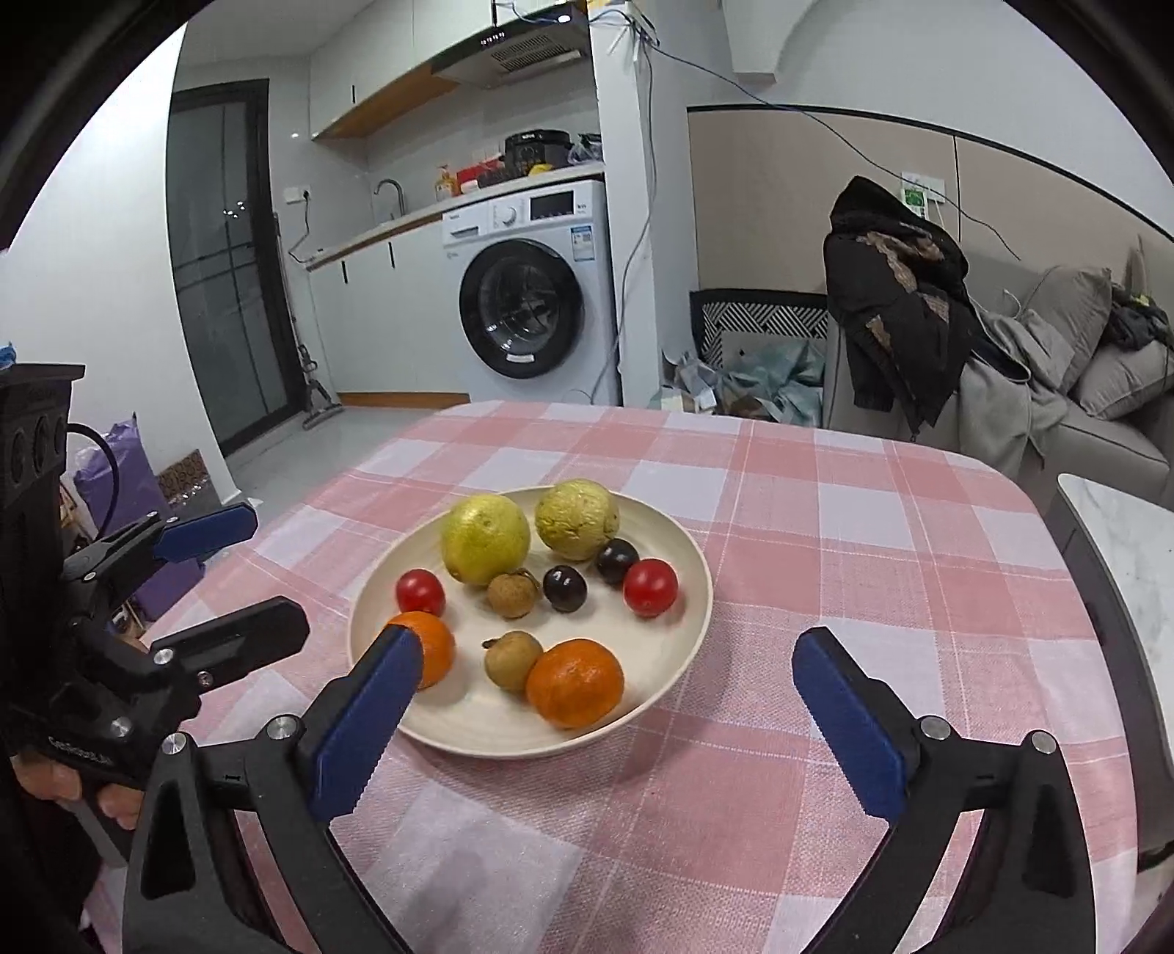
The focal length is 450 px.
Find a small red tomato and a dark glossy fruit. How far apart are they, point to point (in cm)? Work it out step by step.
Small red tomato: at (650, 584), depth ≈ 22.4 cm
Dark glossy fruit: at (564, 584), depth ≈ 23.3 cm
Gap across the image ≈ 4.4 cm
Depth gap = 23.3 − 22.4 = 0.9 cm
Distance = √(gap across the image² + depth gap²) = √(4.4² + 0.9²) = 4.5 cm
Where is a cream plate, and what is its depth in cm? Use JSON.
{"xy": [467, 717], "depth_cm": 18.7}
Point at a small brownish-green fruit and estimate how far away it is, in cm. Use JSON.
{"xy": [511, 657], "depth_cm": 19.0}
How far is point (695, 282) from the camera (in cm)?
155.7
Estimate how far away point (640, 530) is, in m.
0.280
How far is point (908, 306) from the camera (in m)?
0.687
